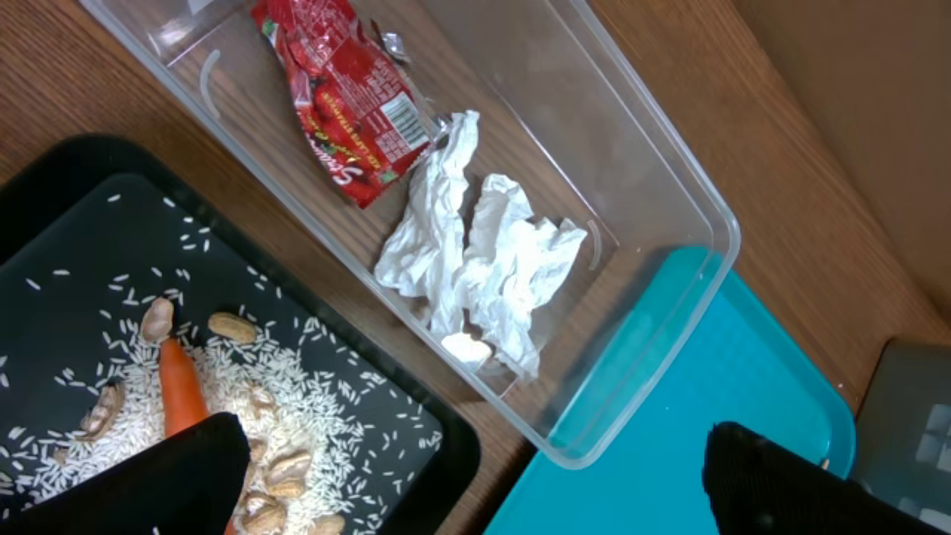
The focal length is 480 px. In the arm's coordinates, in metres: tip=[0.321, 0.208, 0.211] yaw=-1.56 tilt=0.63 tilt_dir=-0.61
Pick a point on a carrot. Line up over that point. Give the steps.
Carrot: pixel (186, 410)
Going straight down, the gripper lands at: (334, 337)
Offset right in the picture ~ -0.075 m
Offset up in the picture ~ -0.033 m
Picture right, in the arm's axes = (cos(yaw), sin(yaw)) = (cos(-1.56), sin(-1.56)) = (0.011, -1.000)
Picture up, in the arm's axes = (-sin(yaw), cos(yaw)) = (1.000, 0.011)
Move = offset right * picture right + offset up * picture up = -0.075 * (0.011, -1.000) + (-0.033) * (1.000, 0.011) = (-0.034, 0.075) m
Goal = tip + move = (0.321, 0.208) + (-0.034, 0.075) = (0.287, 0.283) m
Length of the move = sqrt((-0.034)**2 + 0.075**2) = 0.082 m
Lined up already (within 0.02 m)? 0.082 >= 0.02, so no
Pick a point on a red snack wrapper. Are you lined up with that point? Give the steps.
Red snack wrapper: pixel (358, 113)
Going straight down, the gripper lands at: (334, 337)
Offset right in the picture ~ 0.006 m
Offset up in the picture ~ 0.132 m
Picture right, in the arm's axes = (cos(yaw), sin(yaw)) = (cos(-1.56), sin(-1.56)) = (0.011, -1.000)
Picture up, in the arm's axes = (-sin(yaw), cos(yaw)) = (1.000, 0.011)
Move = offset right * picture right + offset up * picture up = 0.006 * (0.011, -1.000) + 0.132 * (1.000, 0.011) = (0.132, -0.005) m
Goal = tip + move = (0.321, 0.208) + (0.132, -0.005) = (0.453, 0.203) m
Length of the move = sqrt(0.132**2 + (-0.005)**2) = 0.132 m
Lined up (within 0.02 m)? 0.132 >= 0.02, so no
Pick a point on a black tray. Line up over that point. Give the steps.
Black tray: pixel (54, 193)
Going straight down, the gripper lands at: (334, 337)
Offset right in the picture ~ -0.140 m
Offset up in the picture ~ 0.076 m
Picture right, in the arm's axes = (cos(yaw), sin(yaw)) = (cos(-1.56), sin(-1.56)) = (0.011, -1.000)
Picture up, in the arm's axes = (-sin(yaw), cos(yaw)) = (1.000, 0.011)
Move = offset right * picture right + offset up * picture up = -0.140 * (0.011, -1.000) + 0.076 * (1.000, 0.011) = (0.074, 0.141) m
Goal = tip + move = (0.321, 0.208) + (0.074, 0.141) = (0.395, 0.349) m
Length of the move = sqrt(0.074**2 + 0.141**2) = 0.159 m
Lined up already (within 0.02 m)? 0.159 >= 0.02, so no
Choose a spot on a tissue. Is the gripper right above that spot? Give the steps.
Tissue: pixel (421, 259)
Going straight down, the gripper lands at: (334, 337)
Offset right in the picture ~ 0.048 m
Offset up in the picture ~ 0.048 m
Picture right, in the arm's axes = (cos(yaw), sin(yaw)) = (cos(-1.56), sin(-1.56)) = (0.011, -1.000)
Picture up, in the arm's axes = (-sin(yaw), cos(yaw)) = (1.000, 0.011)
Move = offset right * picture right + offset up * picture up = 0.048 * (0.011, -1.000) + 0.048 * (1.000, 0.011) = (0.049, -0.047) m
Goal = tip + move = (0.321, 0.208) + (0.049, -0.047) = (0.370, 0.161) m
Length of the move = sqrt(0.049**2 + (-0.047)**2) = 0.068 m
Lined up (within 0.02 m)? 0.068 >= 0.02, so no
